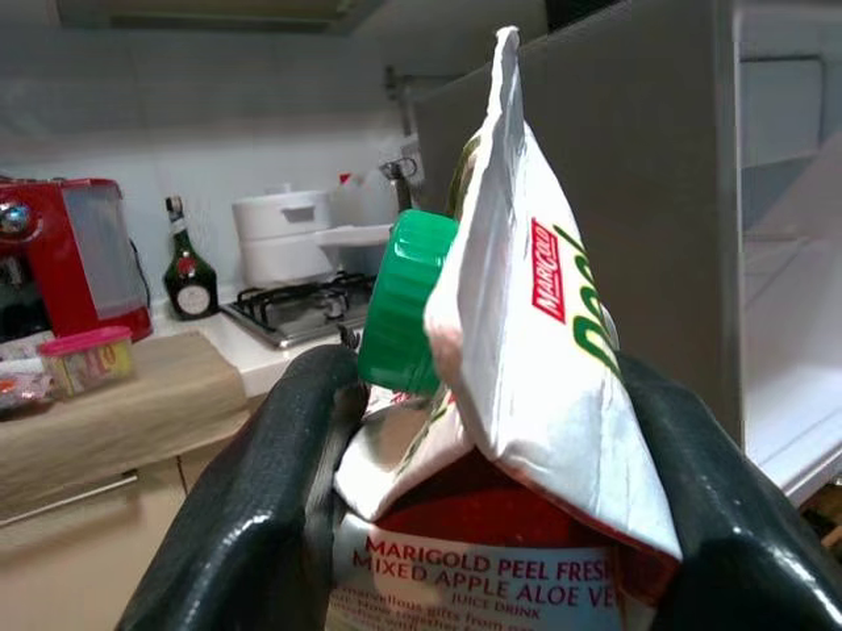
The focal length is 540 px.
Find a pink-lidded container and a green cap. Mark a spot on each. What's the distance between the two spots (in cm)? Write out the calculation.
Pink-lidded container: pixel (88, 360), depth: about 62.1 cm
Green cap: pixel (396, 360), depth: about 8.2 cm
Gap in the image plane: about 38.8 cm
Depth gap = 62.1 - 8.2 = 53.9 cm
Total distance = sqrt(gap in the image plane^2 + depth gap^2) = sqrt(38.8^2 + 53.9^2) = 66.4 cm
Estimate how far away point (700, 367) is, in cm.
43.9
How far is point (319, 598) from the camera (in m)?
0.06
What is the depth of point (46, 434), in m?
0.55
